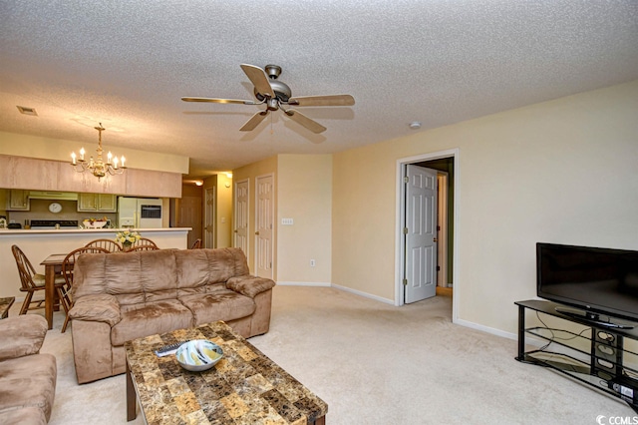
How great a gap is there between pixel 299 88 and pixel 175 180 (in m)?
4.12

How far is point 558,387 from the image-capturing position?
224 centimetres

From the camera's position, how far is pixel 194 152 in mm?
5402

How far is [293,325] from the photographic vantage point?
345 centimetres

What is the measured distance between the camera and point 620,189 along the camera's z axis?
2.53m

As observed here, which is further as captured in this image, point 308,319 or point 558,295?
point 308,319

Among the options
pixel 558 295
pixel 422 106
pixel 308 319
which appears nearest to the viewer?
pixel 558 295

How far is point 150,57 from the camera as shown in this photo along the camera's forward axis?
220 centimetres

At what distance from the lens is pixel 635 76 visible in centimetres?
238

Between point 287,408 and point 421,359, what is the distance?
1790mm

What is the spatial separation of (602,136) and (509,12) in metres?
1.74

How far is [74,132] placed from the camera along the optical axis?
13.8 ft

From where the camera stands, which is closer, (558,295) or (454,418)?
(454,418)

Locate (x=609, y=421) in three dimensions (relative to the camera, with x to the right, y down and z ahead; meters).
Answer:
(1.81, 1.30, 1.87)

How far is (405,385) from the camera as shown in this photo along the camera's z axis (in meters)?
2.26

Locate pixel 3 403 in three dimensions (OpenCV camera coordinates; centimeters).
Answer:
(-137, 83, 131)

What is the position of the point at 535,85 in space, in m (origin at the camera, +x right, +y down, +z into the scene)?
(1.85, -1.08, 2.57)

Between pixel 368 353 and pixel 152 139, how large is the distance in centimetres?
421

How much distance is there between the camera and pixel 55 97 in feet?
9.68

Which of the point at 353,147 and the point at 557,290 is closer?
the point at 557,290

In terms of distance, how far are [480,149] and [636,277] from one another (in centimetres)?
180

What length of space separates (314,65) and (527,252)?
2.73 meters

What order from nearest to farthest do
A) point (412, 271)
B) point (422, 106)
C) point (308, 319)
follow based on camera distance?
point (422, 106) → point (308, 319) → point (412, 271)
